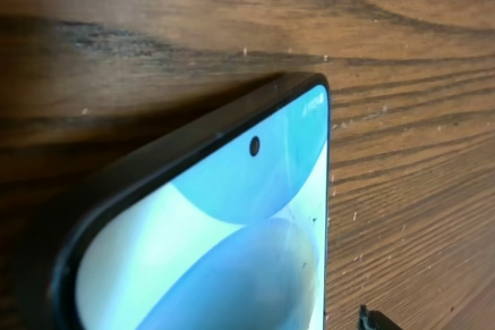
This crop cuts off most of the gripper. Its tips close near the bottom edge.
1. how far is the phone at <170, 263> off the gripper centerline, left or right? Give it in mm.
Left by 15 millimetres
